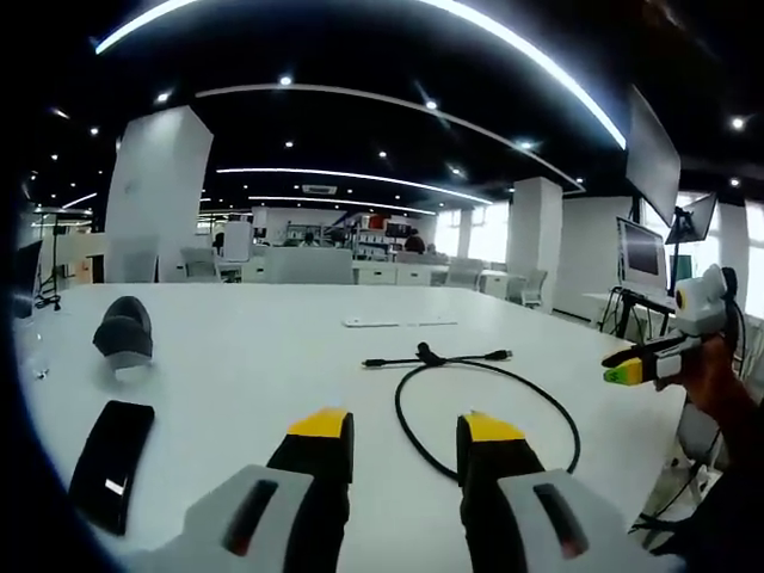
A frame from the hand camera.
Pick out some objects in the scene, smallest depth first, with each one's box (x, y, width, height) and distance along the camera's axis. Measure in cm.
gray office chair: [265, 247, 88, 37]; 122.8 cm
gray office chair: [180, 247, 41, 36]; 192.3 cm
gray office chair: [445, 258, 40, 32]; 291.1 cm
gray office chair: [520, 270, 28, 38]; 350.9 cm

